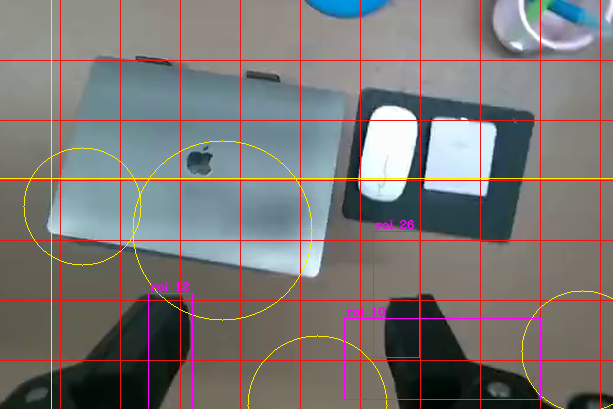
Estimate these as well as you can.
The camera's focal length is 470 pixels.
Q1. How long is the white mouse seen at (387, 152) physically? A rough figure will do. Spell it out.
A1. Eleven centimetres.

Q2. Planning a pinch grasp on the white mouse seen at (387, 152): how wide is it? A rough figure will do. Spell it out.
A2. Six centimetres.

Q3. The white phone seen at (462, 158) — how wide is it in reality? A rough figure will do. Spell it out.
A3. Eight centimetres.

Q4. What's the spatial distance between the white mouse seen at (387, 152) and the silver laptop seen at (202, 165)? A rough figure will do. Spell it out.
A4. Twenty-one centimetres.

